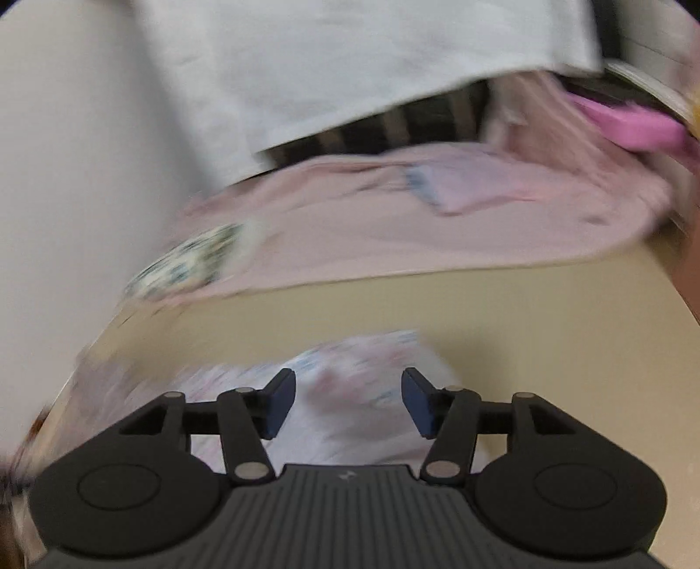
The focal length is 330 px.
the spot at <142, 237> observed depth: 0.59 meters
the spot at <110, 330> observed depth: 0.49 meters
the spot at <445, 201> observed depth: 0.41 meters
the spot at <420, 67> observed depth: 0.39 meters
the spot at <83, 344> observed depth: 0.45 meters
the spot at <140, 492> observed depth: 0.04 meters
